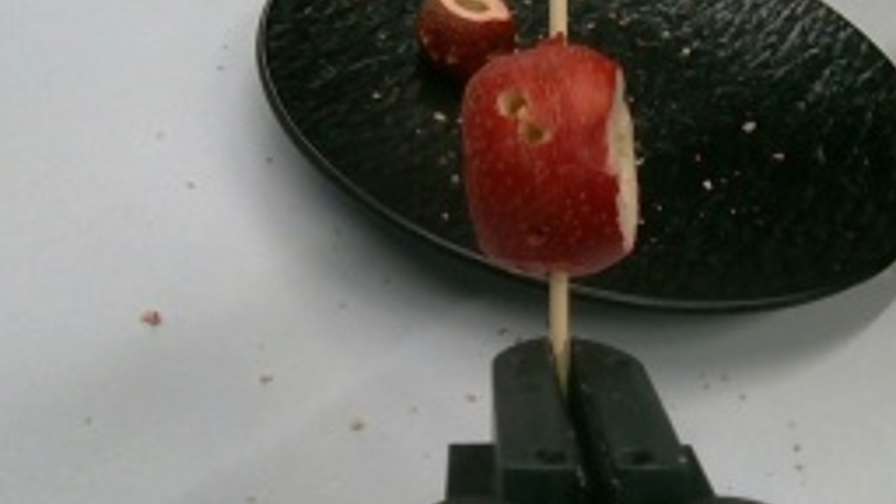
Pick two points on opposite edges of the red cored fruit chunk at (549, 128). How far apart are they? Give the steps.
Real size: about 2.5 cm
Edges: (549, 40), (549, 271)
Size in the image = 271 - 40 = 231 px
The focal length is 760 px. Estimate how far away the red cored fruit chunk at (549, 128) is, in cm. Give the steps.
Distance from the camera = focal length * real size / size in the image = 760 * 2.5 / 231 = 8.2 cm
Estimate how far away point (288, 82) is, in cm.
20.5
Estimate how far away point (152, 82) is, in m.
0.232
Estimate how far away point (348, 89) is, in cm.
21.8
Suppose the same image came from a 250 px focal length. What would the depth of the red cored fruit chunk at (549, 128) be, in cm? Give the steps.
Distance from the camera = focal length * real size / size in the image = 250 * 2.5 / 231 = 2.7 cm
